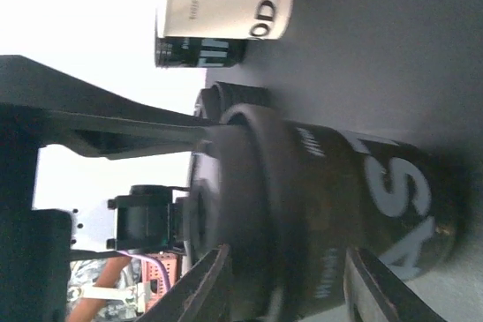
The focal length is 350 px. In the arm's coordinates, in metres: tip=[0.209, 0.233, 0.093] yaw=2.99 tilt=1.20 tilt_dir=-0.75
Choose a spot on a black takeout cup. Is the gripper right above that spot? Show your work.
Black takeout cup: at (388, 198)
Spot straight below the gripper: (316, 261)
Gap right in the picture ≈ -0.012 m (measured in the arm's xy plane; from this camera angle, the point appears right of the landing spot)
Gap up in the picture ≈ 0.016 m
Picture right, in the arm's axes = (cos(yaw), sin(yaw)) = (cos(2.99), sin(2.99)) = (-0.989, 0.151)
Picture up, in the arm's axes = (-sin(yaw), cos(yaw)) = (-0.151, -0.989)
Move = gap right * picture right + gap up * picture up = -0.012 * (-0.989, 0.151) + 0.016 * (-0.151, -0.989) = (0.009, -0.018) m
New position = tip + move = (0.209, 0.233) + (0.009, -0.018) = (0.218, 0.215) m
Length of the move = sqrt(0.009^2 + (-0.018)^2) = 0.02012 m
Lined up (within 0.02 m)? 0.02012 >= 0.02, so no
